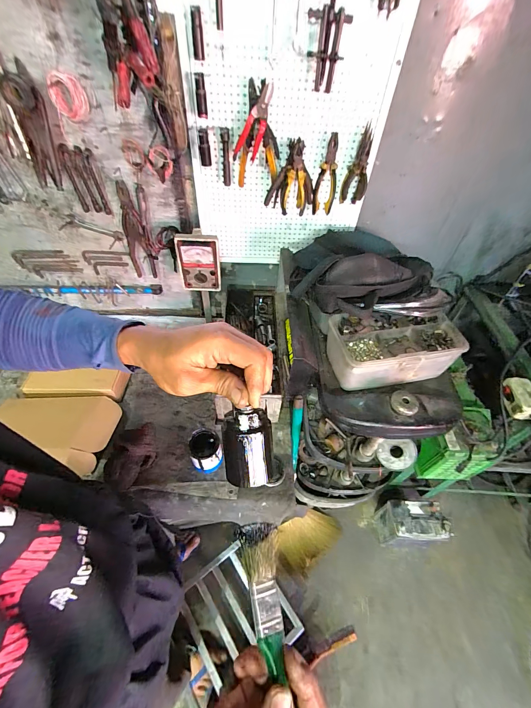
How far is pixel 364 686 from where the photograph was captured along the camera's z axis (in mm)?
999

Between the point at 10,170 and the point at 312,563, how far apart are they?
1637 mm

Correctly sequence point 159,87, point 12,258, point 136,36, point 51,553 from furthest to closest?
point 12,258, point 159,87, point 136,36, point 51,553

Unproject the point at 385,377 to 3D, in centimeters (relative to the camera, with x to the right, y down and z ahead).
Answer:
(27.6, 5.4, 67.7)

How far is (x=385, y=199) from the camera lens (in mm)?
940

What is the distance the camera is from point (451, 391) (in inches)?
27.47

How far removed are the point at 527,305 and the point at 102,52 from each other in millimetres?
1364

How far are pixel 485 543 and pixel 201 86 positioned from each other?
6.079 feet

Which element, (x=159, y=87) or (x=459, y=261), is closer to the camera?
(x=159, y=87)

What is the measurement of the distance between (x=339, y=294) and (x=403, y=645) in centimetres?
129.2

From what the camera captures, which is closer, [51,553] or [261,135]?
[51,553]

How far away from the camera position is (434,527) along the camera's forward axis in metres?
1.082

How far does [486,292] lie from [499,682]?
1311mm

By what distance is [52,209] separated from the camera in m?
0.896

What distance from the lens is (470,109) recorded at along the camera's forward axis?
2.536ft

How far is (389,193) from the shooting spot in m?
0.925

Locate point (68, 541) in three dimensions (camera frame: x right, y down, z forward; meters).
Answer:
(-0.159, 0.151, 0.237)

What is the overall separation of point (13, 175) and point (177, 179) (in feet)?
1.483

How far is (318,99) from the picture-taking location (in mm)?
714

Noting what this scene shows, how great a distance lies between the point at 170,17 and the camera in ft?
2.008

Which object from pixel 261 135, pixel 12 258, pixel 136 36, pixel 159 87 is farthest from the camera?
pixel 12 258

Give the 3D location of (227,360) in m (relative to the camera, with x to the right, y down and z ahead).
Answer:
(-0.035, 0.006, 0.269)
